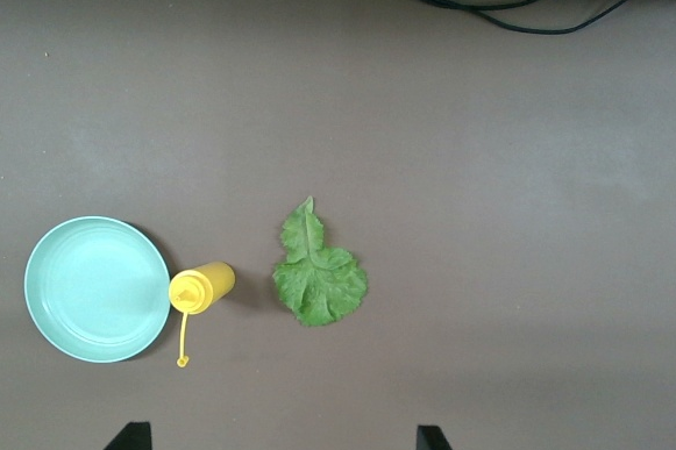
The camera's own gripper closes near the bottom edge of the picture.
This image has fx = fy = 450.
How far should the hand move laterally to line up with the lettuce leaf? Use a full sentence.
Relative to the jaws, the side-to-side position of the lettuce leaf is 0.020 m to the right.
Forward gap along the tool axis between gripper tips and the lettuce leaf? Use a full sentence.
To be level with the lettuce leaf, the gripper must still advance 0.443 m.
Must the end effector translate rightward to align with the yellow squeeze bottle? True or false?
False
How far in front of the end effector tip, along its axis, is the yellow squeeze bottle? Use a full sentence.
The approach depth from the fingertips to the yellow squeeze bottle is about 0.307 m.
